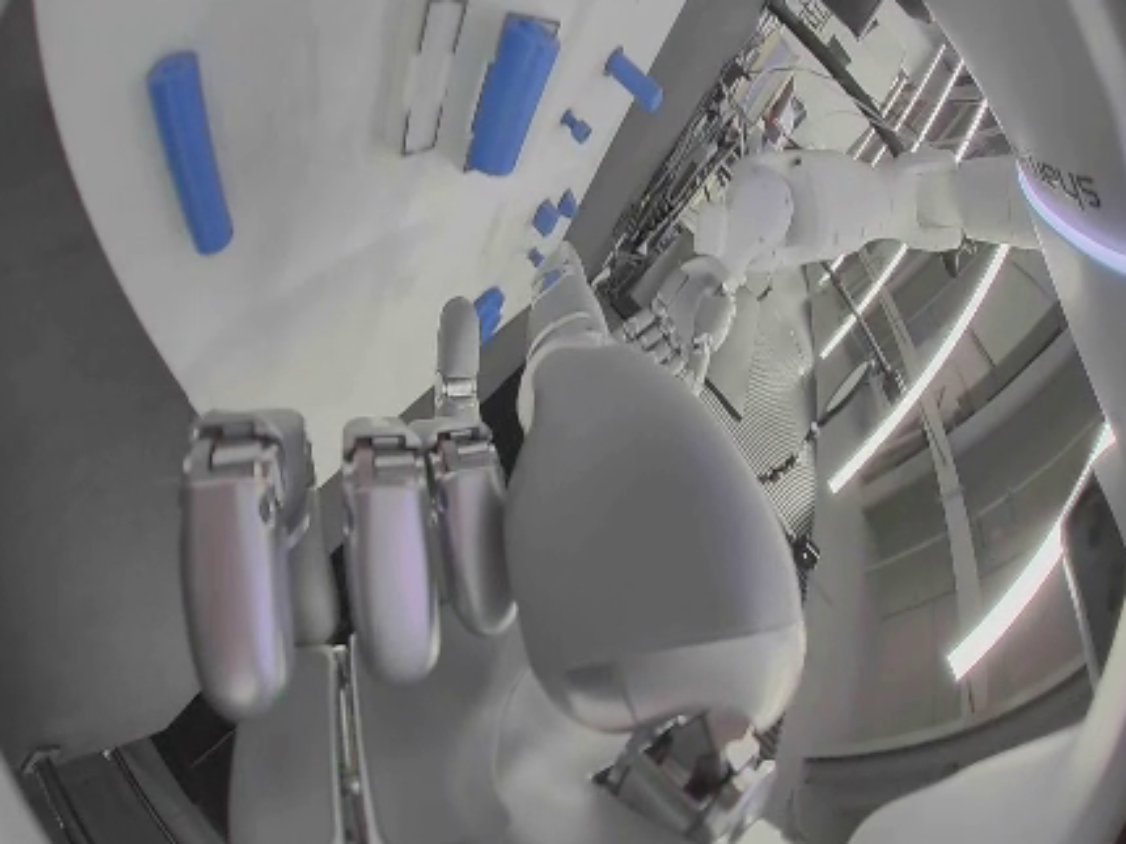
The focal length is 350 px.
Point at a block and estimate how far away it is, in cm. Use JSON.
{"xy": [509, 95], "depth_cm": 13.5}
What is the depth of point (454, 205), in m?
0.206
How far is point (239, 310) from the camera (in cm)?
11.8
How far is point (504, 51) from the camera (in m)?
0.121
